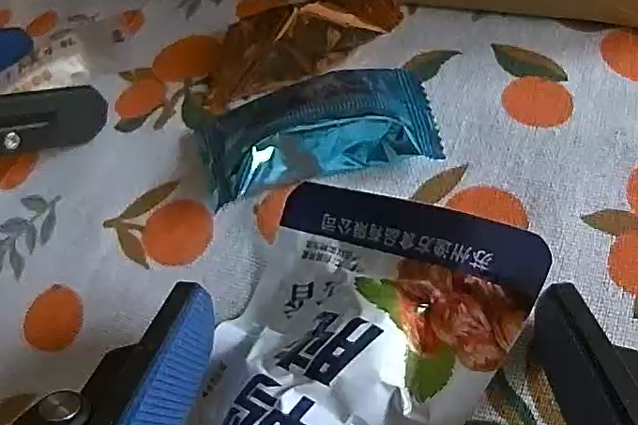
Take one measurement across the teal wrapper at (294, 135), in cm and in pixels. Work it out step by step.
Actual size: about 6.7 cm
Opposite edges: (200, 157), (430, 105)
Apparent size = sqrt((430 - 200)^2 + (157 - 105)^2) = 236 px
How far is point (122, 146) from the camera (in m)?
0.172
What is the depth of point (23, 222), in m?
0.157
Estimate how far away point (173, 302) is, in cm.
10.2
